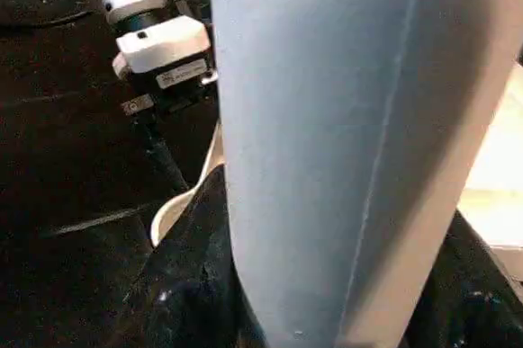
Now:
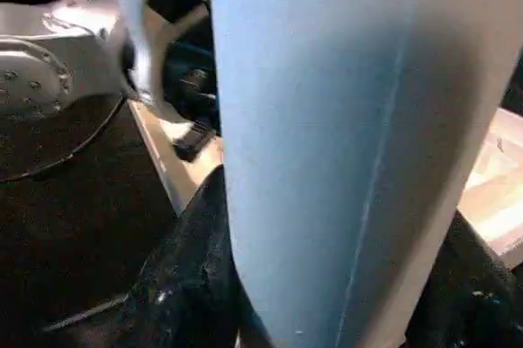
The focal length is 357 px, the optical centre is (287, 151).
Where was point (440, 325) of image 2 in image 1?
on the gripper
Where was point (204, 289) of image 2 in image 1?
on the gripper
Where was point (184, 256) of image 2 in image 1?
on the gripper
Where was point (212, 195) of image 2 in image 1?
on the gripper
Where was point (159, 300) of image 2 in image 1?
on the gripper
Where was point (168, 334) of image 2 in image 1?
on the gripper
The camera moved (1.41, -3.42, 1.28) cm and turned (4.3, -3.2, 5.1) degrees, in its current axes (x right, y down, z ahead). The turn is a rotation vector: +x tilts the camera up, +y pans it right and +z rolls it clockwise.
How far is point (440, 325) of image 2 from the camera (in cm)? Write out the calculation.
Match in image 1: it moves with the camera, so can't triangulate
Estimated depth: about 6.6 cm
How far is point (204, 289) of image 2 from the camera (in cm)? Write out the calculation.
Match in image 1: it moves with the camera, so can't triangulate
Estimated depth: about 6.1 cm
